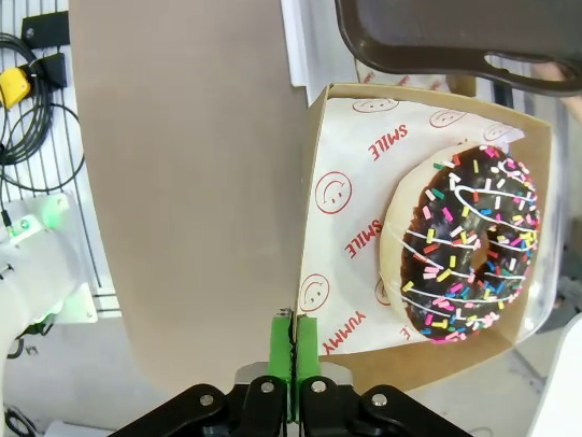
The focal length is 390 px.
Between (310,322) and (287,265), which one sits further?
(287,265)

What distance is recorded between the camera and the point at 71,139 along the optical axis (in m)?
0.554

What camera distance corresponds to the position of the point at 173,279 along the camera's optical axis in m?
0.475

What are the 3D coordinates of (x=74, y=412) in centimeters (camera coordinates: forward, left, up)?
(153.9, 105.4, -95.0)

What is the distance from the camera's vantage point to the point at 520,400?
1774 millimetres

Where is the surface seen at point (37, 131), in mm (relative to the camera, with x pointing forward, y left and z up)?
(534, 413, 146)

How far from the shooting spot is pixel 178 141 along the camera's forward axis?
0.431 m

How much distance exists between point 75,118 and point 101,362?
1296 millimetres

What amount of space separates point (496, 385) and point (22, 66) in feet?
7.342

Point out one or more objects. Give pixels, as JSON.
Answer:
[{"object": "serving tray", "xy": [443, 17]}]

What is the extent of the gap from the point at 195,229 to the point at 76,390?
1571mm

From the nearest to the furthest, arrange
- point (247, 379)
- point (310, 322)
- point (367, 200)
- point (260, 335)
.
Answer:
point (247, 379) → point (310, 322) → point (367, 200) → point (260, 335)

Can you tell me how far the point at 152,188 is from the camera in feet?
1.453

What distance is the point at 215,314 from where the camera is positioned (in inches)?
19.33

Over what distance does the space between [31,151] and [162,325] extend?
1.213 feet

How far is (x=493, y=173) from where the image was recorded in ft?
0.497

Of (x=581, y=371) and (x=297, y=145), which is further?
(x=581, y=371)

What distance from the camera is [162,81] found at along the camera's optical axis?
411 mm
